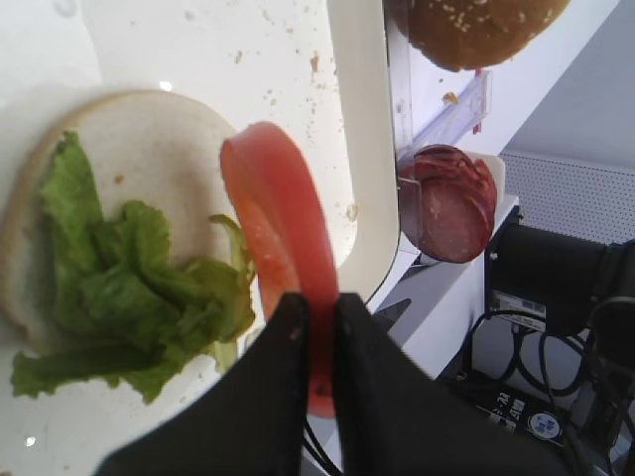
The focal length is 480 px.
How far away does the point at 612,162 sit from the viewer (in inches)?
70.55

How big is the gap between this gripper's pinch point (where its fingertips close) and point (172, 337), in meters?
0.047

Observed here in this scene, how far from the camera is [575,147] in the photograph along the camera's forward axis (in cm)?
187.8

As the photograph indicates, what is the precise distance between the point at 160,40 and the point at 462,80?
0.273 metres

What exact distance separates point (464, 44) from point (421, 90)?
9.9 cm

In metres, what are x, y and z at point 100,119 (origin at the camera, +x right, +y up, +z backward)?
(-0.060, 0.026, -0.134)

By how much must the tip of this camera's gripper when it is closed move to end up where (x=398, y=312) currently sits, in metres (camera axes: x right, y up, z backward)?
(0.076, -0.068, -0.353)

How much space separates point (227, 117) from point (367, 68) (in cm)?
8.0

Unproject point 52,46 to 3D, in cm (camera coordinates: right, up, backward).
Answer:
(-7.2, 4.5, -13.1)

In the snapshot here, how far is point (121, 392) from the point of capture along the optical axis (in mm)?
178

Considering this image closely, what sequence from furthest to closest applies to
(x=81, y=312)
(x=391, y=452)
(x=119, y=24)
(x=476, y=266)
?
(x=476, y=266) > (x=119, y=24) > (x=81, y=312) > (x=391, y=452)

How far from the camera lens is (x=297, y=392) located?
80 millimetres

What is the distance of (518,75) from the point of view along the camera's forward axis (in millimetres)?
478

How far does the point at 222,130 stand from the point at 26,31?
0.062 m

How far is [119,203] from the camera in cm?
14.4

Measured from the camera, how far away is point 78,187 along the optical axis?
123mm

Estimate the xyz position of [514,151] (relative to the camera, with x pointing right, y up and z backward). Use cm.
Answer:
(80.4, 26.1, -200.9)

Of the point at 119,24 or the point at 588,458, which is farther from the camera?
the point at 588,458

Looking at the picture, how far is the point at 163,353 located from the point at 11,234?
0.162ft

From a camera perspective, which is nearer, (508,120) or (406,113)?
(406,113)

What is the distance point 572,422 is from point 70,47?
579mm

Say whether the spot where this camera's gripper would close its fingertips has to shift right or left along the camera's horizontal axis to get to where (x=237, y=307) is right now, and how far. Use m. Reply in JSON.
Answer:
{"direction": "left", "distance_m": 0.026}

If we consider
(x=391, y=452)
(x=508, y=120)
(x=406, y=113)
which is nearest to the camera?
(x=391, y=452)

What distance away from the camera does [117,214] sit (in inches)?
5.65

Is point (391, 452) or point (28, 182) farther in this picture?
point (28, 182)

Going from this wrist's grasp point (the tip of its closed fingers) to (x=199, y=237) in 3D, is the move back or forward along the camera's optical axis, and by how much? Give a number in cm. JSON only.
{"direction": "forward", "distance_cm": 5.0}

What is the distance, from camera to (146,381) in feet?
0.417
